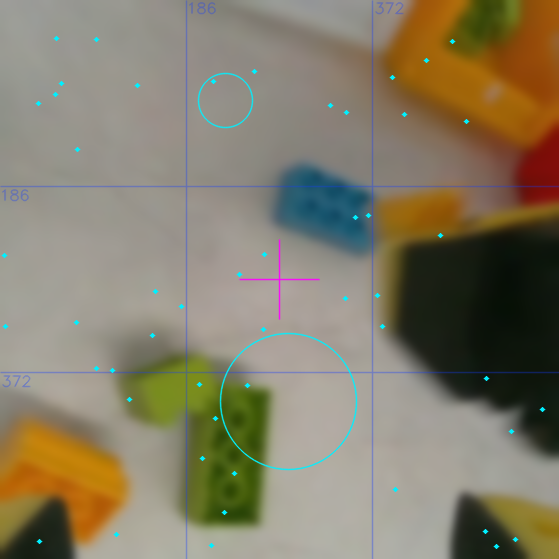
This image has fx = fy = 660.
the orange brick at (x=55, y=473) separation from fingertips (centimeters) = 17
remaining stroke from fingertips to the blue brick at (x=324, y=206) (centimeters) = 26
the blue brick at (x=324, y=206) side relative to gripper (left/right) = right
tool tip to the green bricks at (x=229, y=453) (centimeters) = 22
